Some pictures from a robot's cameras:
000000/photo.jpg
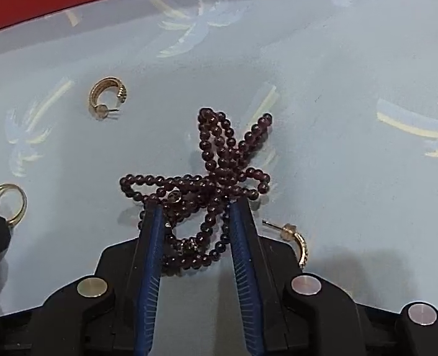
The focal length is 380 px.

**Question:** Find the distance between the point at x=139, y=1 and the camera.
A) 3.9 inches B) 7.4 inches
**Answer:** B)

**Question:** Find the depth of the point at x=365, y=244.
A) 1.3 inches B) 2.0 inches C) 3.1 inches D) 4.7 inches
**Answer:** D)

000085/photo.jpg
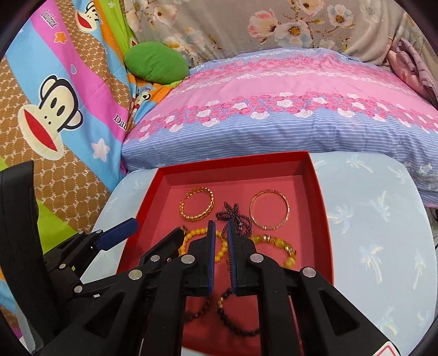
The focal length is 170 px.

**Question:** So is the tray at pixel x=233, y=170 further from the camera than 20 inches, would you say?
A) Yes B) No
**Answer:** B)

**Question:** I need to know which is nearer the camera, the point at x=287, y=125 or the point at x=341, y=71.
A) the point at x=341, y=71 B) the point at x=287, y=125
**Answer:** B)

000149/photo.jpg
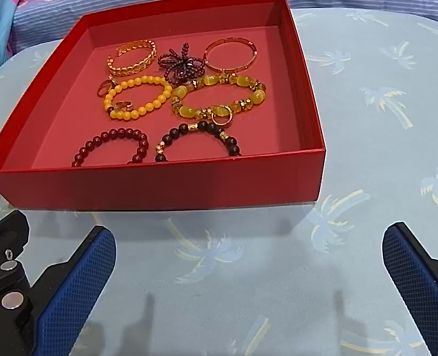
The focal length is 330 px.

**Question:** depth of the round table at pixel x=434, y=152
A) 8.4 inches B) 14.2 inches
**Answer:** A)

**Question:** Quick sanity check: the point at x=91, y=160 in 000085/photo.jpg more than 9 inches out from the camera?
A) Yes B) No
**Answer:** A)

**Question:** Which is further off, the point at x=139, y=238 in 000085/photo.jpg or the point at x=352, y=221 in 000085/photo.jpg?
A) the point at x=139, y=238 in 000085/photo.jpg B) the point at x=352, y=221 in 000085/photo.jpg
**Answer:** A)

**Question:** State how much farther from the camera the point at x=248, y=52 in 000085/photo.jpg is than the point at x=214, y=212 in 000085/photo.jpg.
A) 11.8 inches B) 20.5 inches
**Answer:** B)

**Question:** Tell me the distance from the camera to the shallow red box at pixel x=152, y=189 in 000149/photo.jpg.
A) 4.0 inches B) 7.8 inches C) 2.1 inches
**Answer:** B)

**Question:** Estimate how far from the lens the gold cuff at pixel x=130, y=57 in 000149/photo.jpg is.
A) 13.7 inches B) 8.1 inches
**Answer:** A)

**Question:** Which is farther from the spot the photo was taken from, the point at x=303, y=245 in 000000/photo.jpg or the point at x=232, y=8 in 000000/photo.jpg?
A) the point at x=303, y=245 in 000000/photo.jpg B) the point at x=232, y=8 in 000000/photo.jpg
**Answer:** B)

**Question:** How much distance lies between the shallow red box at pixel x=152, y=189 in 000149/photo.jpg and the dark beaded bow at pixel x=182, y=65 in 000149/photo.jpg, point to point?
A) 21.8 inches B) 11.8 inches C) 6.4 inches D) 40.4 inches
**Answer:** C)

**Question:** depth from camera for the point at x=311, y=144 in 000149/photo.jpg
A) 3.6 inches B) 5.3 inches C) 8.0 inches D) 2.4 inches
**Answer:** C)

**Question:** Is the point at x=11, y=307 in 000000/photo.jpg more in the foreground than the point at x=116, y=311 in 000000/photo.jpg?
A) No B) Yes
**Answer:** A)

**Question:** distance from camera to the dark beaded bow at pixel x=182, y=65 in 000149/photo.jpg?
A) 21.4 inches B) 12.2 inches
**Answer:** B)

